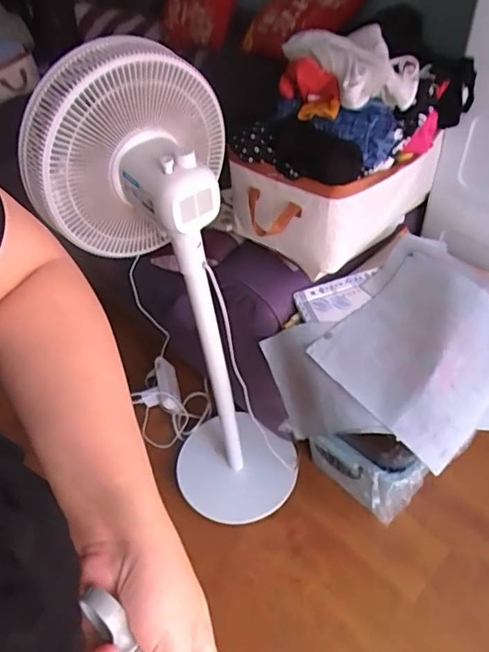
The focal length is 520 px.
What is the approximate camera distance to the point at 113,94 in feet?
2.352

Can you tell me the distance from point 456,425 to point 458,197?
1.757 ft

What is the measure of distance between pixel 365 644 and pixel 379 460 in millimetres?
421

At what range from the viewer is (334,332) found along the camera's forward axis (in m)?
1.049

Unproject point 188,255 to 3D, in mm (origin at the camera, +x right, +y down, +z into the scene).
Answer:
(-95, -120, 872)

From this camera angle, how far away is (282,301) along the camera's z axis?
3.713ft

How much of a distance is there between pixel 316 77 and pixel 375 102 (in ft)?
0.357

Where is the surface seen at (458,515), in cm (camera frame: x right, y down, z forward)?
(55.2, 49.2, 133.6)

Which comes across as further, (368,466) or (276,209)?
(368,466)

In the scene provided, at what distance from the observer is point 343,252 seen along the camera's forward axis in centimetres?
96.9

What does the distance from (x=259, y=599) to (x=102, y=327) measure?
1.068m

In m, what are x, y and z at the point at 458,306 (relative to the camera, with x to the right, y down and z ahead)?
(0.419, -0.039, 1.013)

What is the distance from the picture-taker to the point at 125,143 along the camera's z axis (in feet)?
2.422

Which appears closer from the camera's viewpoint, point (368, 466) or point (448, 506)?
point (368, 466)

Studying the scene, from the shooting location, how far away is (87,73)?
0.697 metres

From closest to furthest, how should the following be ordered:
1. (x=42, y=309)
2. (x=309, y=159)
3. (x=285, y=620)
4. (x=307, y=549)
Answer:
(x=42, y=309)
(x=309, y=159)
(x=285, y=620)
(x=307, y=549)

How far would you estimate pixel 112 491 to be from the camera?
0.328 m

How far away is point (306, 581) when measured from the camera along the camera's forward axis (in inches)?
50.27

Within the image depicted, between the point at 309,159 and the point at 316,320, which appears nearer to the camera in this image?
the point at 309,159

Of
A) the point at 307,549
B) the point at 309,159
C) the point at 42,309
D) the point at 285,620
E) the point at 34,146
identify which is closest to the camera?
the point at 42,309

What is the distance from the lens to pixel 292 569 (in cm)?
129.5

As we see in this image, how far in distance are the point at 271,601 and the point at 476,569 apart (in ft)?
1.650

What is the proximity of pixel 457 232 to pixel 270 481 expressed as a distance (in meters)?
0.796
